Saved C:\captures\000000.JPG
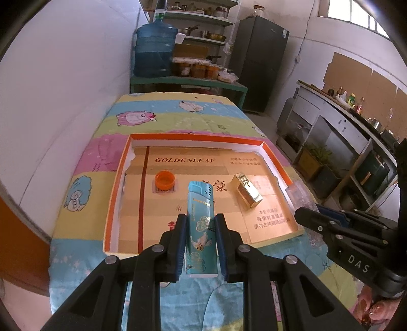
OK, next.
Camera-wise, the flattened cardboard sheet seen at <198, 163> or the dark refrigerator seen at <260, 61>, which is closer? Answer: flattened cardboard sheet
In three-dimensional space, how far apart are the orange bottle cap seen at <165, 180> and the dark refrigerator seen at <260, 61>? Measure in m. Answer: 2.144
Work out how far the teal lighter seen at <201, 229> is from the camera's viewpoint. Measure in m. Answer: 0.118
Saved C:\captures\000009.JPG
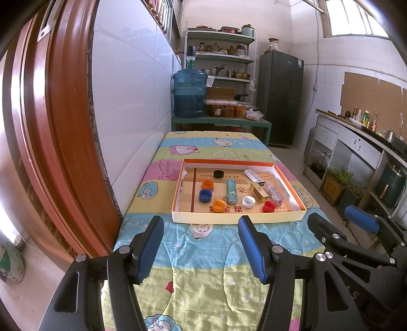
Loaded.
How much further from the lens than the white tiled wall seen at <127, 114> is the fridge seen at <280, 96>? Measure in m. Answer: 1.468
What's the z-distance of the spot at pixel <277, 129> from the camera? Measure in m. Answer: 2.086
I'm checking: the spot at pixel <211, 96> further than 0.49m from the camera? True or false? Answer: True
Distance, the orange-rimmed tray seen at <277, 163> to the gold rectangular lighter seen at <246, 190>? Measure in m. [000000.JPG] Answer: 0.117
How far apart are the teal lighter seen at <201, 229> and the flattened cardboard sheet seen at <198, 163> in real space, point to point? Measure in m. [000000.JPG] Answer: 0.189
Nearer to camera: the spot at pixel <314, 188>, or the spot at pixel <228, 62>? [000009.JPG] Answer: spot at pixel <314, 188>
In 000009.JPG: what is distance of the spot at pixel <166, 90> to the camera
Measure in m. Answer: 0.815
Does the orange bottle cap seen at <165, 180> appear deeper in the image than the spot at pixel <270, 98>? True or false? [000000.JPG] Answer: False
